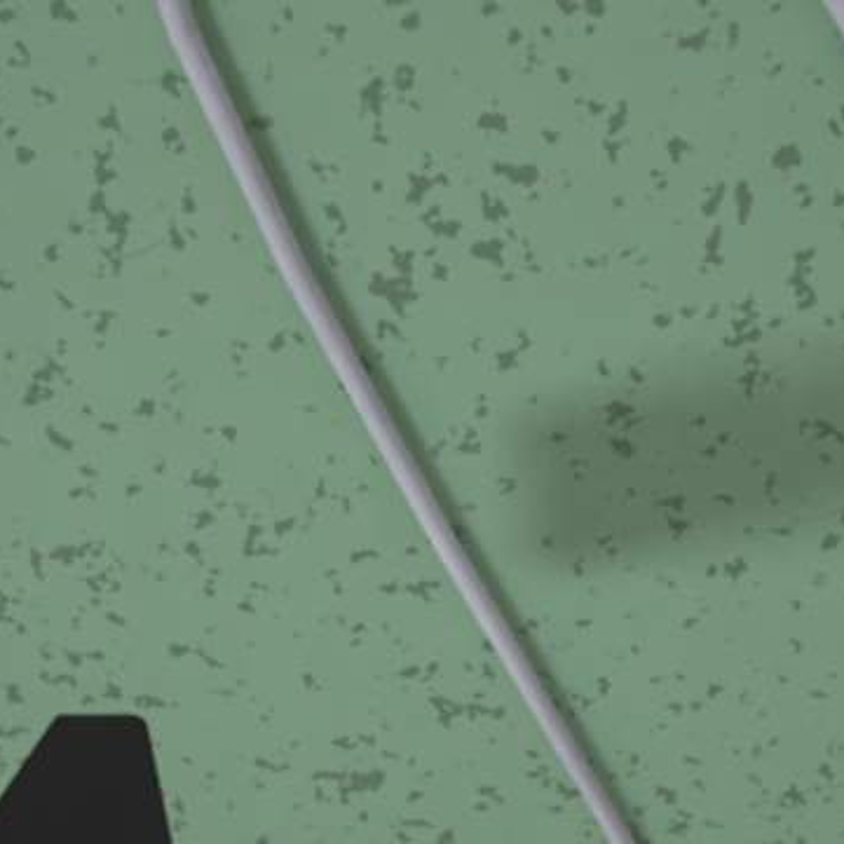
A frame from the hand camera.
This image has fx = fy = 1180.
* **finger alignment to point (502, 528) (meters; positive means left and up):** +0.019, +0.003
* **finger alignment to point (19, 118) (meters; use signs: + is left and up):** +0.078, +0.065
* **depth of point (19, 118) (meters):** 0.150
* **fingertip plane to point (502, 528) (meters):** 0.055
